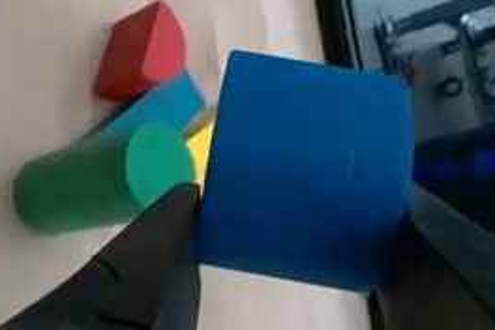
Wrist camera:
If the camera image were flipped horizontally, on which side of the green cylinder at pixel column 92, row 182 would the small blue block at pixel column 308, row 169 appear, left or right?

left

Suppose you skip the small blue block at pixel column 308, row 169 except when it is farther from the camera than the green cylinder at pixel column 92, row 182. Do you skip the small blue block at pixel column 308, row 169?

yes

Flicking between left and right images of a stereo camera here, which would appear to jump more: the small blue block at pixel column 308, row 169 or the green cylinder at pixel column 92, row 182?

the small blue block

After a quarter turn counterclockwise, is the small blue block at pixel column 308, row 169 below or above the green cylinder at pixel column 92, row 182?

above

